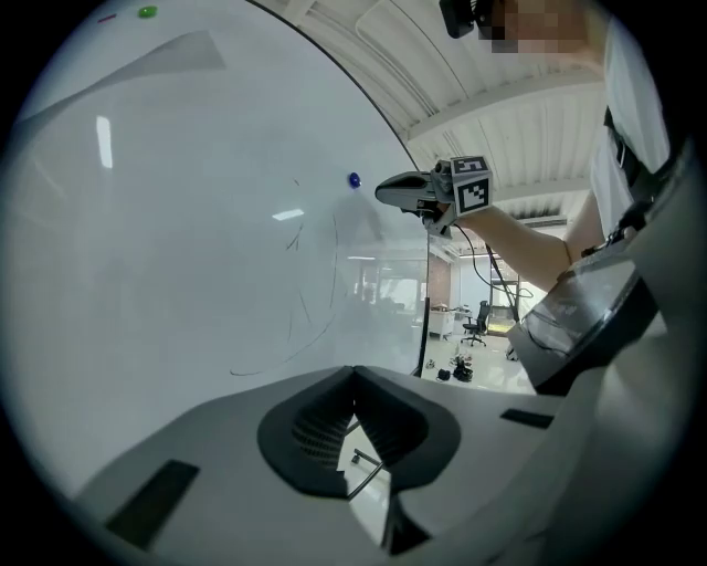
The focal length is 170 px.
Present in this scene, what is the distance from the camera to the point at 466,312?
4327mm

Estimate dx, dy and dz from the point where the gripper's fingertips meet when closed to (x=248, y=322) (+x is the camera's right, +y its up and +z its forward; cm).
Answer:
(-13.2, 0.5, 6.4)

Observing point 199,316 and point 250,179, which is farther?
point 250,179

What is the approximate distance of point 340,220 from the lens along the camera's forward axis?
294 millimetres

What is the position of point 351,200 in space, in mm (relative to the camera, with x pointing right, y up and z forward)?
(-3, 161, 315)

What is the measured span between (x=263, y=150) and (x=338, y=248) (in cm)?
19.0

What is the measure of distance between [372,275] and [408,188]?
0.201 meters

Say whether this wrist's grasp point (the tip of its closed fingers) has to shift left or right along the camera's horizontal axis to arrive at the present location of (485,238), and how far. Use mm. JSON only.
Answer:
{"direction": "right", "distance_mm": 240}

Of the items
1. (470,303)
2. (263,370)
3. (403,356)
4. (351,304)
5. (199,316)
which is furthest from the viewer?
(470,303)

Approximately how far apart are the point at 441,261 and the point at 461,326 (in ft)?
6.864

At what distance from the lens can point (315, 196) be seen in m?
0.244

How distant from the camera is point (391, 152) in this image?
0.464 metres

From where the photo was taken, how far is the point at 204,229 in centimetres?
13.3

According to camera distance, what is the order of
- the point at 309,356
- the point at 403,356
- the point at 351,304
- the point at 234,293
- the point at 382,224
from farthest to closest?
the point at 403,356 → the point at 382,224 → the point at 351,304 → the point at 309,356 → the point at 234,293

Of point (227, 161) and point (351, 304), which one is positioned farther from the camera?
point (351, 304)

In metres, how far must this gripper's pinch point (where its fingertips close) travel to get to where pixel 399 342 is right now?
0.479

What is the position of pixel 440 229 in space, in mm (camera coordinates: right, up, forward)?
(171, 102, 301)

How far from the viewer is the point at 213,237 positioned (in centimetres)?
14.2

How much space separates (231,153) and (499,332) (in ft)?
19.556

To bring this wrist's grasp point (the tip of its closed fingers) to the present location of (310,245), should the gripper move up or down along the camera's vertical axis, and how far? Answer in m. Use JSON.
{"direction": "up", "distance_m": 0.106}

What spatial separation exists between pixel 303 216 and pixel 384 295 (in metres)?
0.292

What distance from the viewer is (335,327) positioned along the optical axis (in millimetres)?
293

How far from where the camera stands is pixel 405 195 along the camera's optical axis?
0.254m

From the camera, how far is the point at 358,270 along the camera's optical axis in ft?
1.116

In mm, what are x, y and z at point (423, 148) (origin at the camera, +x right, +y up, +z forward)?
(909, 1719, 1736)

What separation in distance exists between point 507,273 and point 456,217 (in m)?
5.556

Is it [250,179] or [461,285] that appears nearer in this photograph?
[250,179]
